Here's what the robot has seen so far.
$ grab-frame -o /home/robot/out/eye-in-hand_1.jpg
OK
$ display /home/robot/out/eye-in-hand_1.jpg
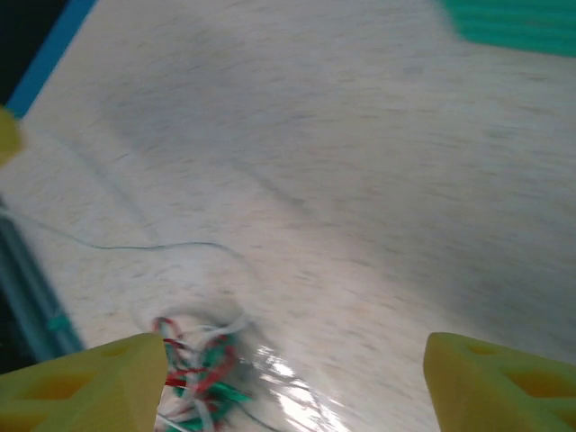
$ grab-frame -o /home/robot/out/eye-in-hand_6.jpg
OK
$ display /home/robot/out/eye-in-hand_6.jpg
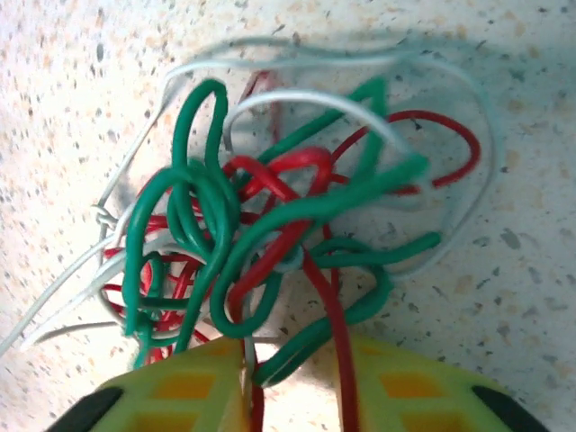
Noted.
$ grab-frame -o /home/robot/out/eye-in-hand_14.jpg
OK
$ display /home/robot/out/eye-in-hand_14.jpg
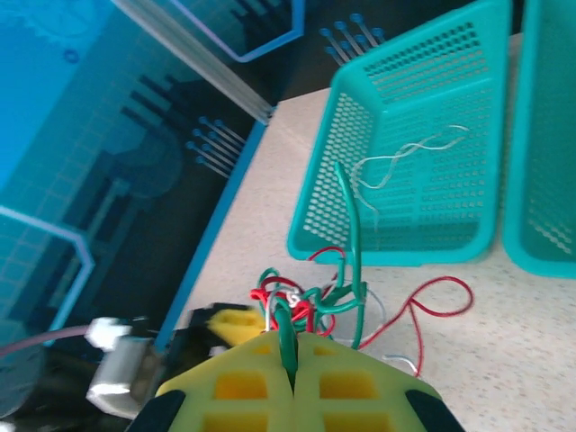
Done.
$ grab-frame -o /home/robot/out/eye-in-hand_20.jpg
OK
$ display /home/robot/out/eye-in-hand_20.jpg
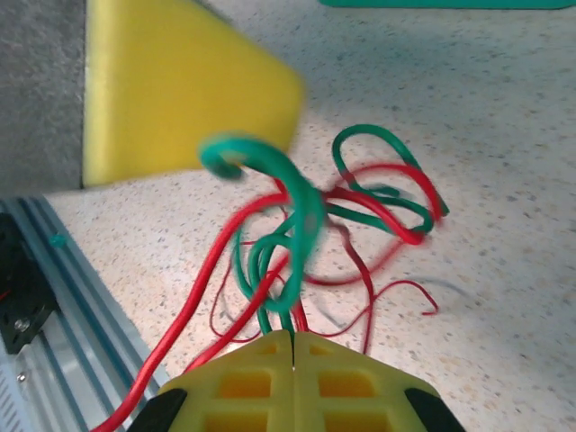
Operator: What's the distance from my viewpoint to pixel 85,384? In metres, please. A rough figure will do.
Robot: 0.30 meters
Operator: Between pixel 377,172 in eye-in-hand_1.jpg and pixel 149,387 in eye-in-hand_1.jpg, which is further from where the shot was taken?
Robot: pixel 377,172 in eye-in-hand_1.jpg
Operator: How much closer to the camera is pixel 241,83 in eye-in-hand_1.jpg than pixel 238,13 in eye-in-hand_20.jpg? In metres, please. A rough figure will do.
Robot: 0.09 meters
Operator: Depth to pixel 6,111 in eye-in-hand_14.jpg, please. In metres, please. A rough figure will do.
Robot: 0.64 meters
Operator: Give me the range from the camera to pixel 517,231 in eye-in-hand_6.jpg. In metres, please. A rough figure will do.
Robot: 0.08 meters
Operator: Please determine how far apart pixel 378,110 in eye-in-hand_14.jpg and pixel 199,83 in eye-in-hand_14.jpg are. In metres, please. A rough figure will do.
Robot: 0.48 meters
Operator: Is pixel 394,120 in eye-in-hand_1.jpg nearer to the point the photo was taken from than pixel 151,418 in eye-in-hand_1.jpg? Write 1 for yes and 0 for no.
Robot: 0
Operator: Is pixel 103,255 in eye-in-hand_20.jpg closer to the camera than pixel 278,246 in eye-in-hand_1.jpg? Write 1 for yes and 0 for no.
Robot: 0
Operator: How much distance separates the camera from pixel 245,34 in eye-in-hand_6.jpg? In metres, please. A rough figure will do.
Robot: 0.10 meters
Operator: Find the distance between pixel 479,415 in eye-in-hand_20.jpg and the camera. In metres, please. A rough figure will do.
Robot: 0.17 meters
